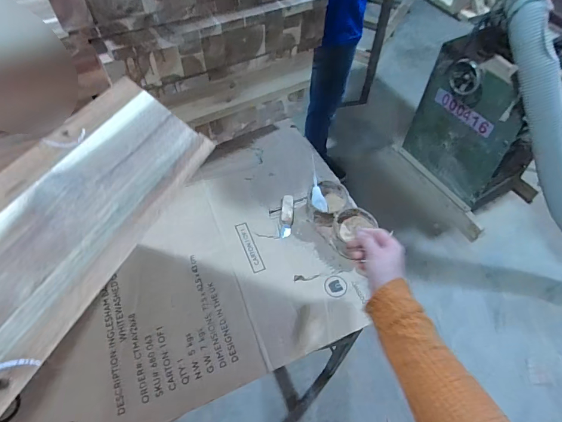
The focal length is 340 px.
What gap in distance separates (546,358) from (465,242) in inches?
21.85

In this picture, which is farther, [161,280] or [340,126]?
[340,126]

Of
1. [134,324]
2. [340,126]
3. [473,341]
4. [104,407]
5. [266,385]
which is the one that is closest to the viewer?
[104,407]

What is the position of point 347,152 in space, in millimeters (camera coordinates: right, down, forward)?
(393, -339, 1976)

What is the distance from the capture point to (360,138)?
2.079 meters

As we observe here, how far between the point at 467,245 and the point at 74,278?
170.2cm

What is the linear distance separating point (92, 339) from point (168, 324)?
0.114 m

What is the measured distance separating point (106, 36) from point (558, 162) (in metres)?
1.353

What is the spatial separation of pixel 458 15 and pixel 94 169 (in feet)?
4.023

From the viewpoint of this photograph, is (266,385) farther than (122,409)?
Yes

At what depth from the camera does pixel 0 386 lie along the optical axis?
213 mm

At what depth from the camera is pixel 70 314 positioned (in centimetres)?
24.3

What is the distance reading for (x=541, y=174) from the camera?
1.194 meters

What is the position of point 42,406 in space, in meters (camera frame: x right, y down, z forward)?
(-0.332, 0.272, 0.502)

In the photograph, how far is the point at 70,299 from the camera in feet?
0.804

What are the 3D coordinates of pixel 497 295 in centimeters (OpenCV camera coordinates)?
(93.1, 36.2, 141.3)

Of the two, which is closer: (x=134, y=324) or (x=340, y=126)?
(x=134, y=324)

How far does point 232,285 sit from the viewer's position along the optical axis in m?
0.603

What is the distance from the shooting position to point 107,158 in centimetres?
28.8

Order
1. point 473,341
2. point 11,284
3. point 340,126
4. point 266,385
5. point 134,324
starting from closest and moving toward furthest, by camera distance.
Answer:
point 11,284 → point 134,324 → point 266,385 → point 473,341 → point 340,126

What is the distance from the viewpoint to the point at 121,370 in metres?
0.529

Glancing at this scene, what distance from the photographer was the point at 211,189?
2.373ft

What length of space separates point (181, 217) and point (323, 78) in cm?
92.6
